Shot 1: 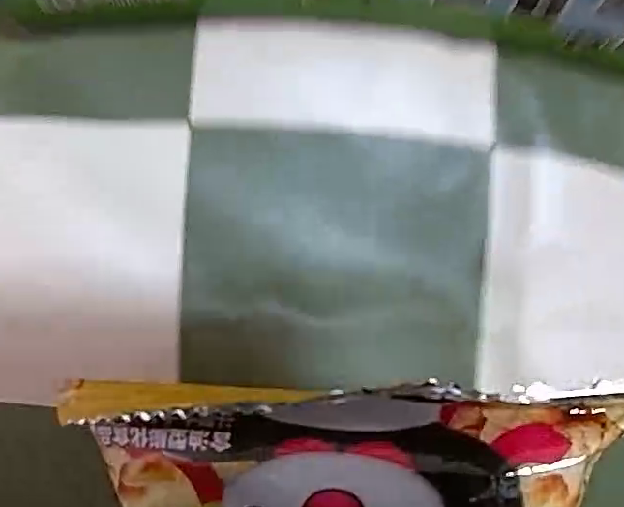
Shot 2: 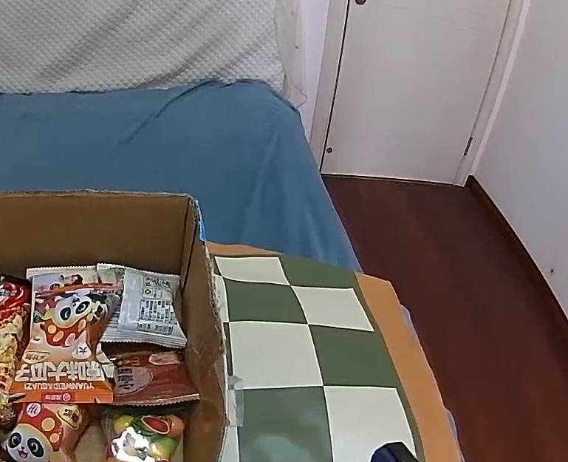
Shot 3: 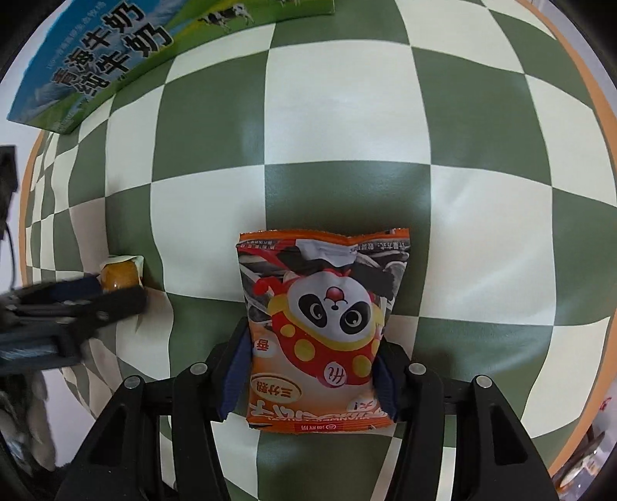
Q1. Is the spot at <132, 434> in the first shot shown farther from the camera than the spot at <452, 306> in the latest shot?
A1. no

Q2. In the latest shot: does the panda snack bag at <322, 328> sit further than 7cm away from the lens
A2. yes

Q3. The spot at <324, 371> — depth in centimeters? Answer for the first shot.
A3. about 14.3cm

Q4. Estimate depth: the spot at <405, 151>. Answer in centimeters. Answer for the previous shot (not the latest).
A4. about 206.6cm

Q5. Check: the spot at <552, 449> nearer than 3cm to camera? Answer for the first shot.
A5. no

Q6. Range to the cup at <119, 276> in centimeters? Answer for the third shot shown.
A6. about 12.1cm

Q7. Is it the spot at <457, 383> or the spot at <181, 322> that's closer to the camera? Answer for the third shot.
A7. the spot at <457, 383>

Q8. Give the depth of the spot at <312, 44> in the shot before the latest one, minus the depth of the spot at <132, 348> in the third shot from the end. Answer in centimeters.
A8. 151.4cm

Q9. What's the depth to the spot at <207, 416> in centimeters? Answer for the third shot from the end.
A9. about 7.3cm

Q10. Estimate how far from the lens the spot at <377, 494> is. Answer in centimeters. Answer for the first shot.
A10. about 6.5cm

